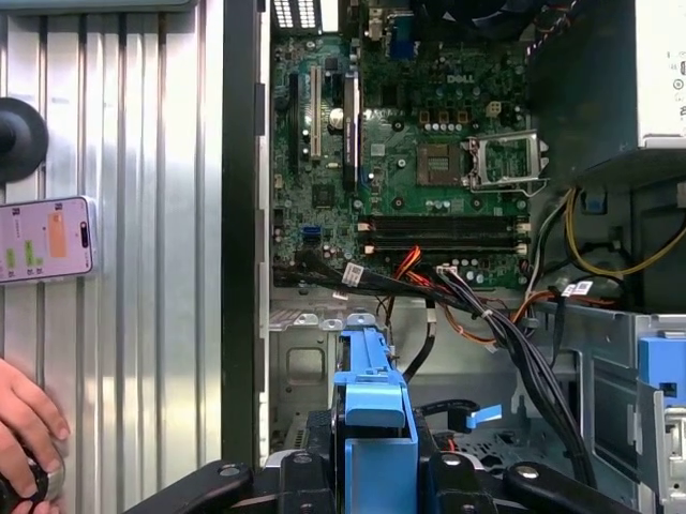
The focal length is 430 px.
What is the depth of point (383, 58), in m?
0.409
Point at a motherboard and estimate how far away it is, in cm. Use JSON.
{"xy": [382, 133], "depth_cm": 40.7}
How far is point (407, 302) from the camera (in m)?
0.416
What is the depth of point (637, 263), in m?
0.406
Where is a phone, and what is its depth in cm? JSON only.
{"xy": [48, 243], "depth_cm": 40.7}
